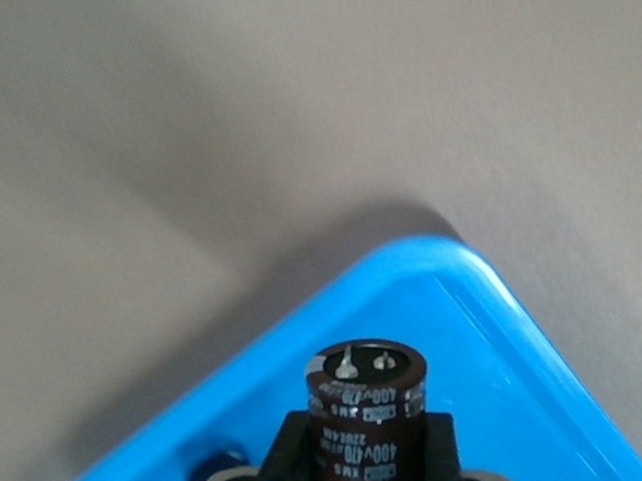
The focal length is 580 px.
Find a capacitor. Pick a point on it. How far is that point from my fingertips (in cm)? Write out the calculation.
Where the fingertips would meet: at (367, 465), depth ≈ 16.4 cm
Capacitor: at (365, 441), depth ≈ 13.6 cm
Ahead = object depth − fingertip depth = 13.6 − 16.4 = -2.8 cm
Right of the fingertips ≈ 0.1 cm
Down from the fingertips ≈ -1.6 cm
Straight-line distance = √(ahead² + right² + down²) = √((-2.8)² + 0.1² + (-1.6)²) = 3.2 cm
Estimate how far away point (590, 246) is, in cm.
27.0
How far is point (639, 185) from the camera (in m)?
0.264
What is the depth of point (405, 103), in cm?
24.2
